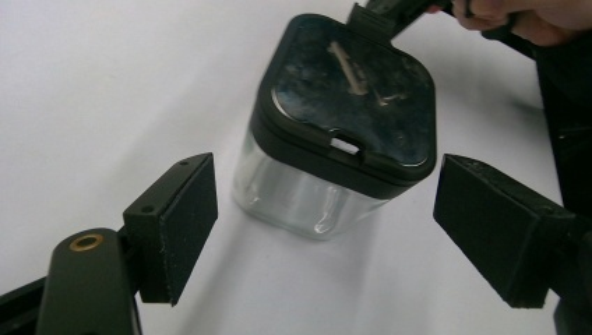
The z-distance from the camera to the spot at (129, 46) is 21 cm.
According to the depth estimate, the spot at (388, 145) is 11 cm from the camera.
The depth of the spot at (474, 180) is 8 cm.
